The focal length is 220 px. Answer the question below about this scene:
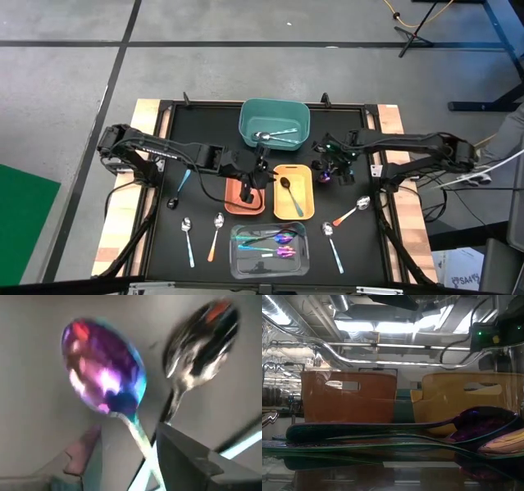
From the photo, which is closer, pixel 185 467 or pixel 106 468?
pixel 185 467

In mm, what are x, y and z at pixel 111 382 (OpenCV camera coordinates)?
(-10, -5, 115)

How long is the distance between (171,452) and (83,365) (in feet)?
0.196

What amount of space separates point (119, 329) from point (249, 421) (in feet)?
0.346

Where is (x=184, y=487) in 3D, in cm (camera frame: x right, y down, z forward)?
(1.8, 3.2, 7.6)

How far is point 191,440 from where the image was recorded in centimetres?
8.6

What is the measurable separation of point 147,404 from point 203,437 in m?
0.045

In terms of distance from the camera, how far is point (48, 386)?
0.144m

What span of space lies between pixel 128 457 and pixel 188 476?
8.5 centimetres

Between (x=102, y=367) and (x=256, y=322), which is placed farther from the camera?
(x=256, y=322)

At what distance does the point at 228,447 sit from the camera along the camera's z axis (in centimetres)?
15.6

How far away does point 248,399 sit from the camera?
0.152m

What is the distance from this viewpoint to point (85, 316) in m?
0.140

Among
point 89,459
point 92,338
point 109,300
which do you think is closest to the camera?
point 89,459

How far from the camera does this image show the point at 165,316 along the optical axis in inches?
5.62

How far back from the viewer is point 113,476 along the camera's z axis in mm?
155

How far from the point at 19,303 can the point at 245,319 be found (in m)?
0.144

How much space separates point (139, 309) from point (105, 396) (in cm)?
6.3

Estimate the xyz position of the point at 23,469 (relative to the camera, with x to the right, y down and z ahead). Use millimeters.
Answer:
(-79, 56, 151)

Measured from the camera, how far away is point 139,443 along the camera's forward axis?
0.500ft

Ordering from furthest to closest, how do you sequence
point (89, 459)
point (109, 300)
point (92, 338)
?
1. point (109, 300)
2. point (92, 338)
3. point (89, 459)

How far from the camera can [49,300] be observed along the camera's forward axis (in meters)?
0.137

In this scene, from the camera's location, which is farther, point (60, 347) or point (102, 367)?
point (60, 347)
